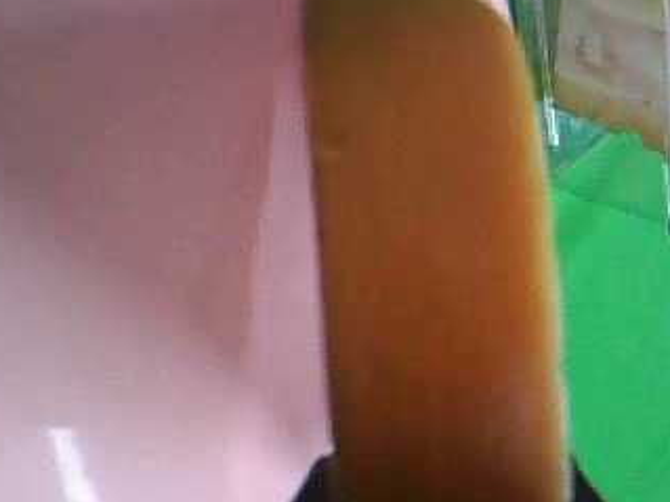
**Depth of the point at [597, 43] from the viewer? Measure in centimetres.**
24.5cm, roughly.

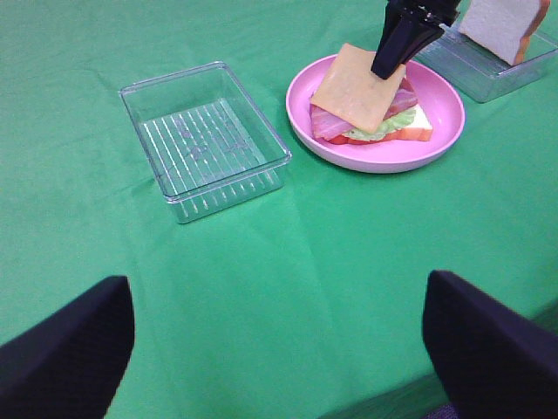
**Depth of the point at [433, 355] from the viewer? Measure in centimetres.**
11.6cm, roughly.

